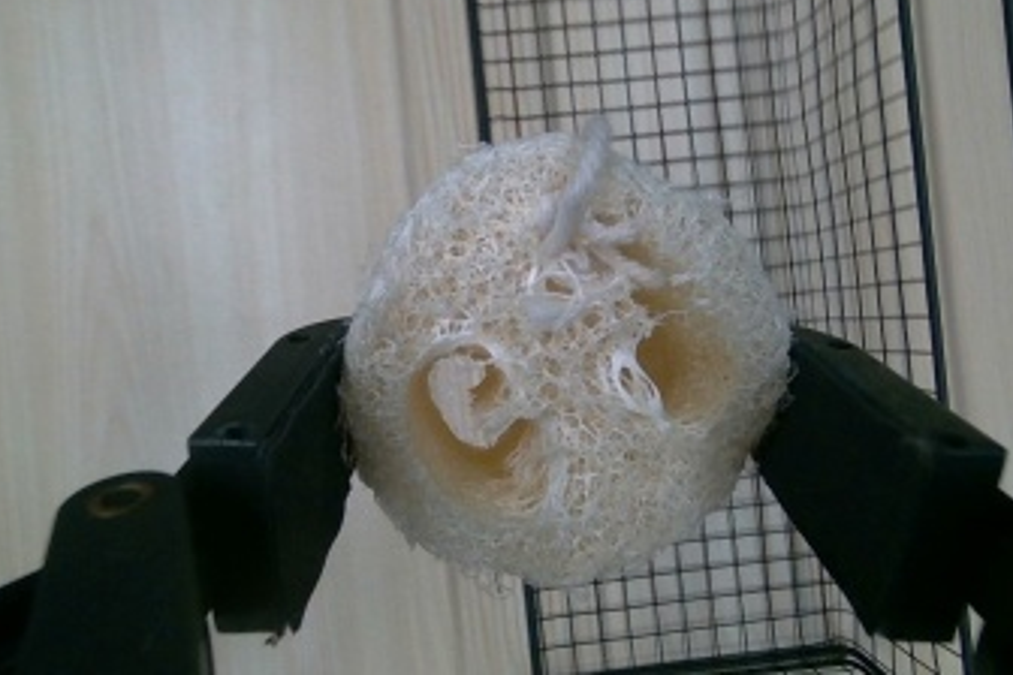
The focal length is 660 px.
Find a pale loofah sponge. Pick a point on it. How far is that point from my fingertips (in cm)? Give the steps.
Where the fingertips would meet: pixel (545, 351), depth: about 11.2 cm
Pale loofah sponge: pixel (568, 345), depth: about 7.2 cm
Ahead = object depth - fingertip depth = 7.2 - 11.2 = -4.0 cm
Right of the fingertips: about -0.1 cm
Down from the fingertips: about -0.3 cm
Distance = sqrt(ahead^2 + right^2 + down^2) = sqrt((-4.0)^2 + (-0.1)^2 + (-0.3)^2) = 4.0 cm
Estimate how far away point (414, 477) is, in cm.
7.7
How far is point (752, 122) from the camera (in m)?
0.295
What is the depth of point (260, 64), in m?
0.290
